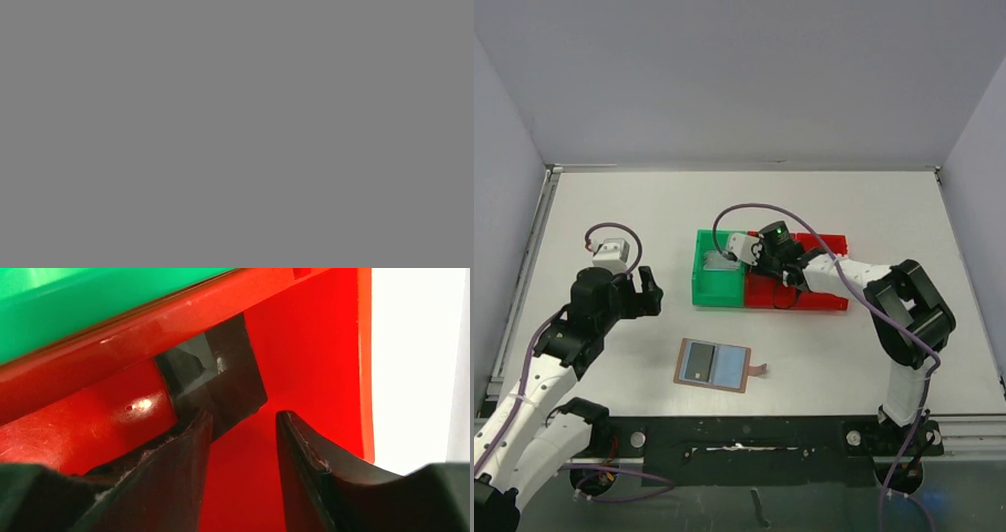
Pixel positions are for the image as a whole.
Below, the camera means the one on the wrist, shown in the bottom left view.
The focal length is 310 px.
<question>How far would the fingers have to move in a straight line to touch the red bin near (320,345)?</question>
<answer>Approximately 4.9 cm</answer>
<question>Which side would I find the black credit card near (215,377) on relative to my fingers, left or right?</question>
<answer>Left</answer>
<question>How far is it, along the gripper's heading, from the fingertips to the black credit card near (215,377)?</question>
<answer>Approximately 2.9 cm</answer>
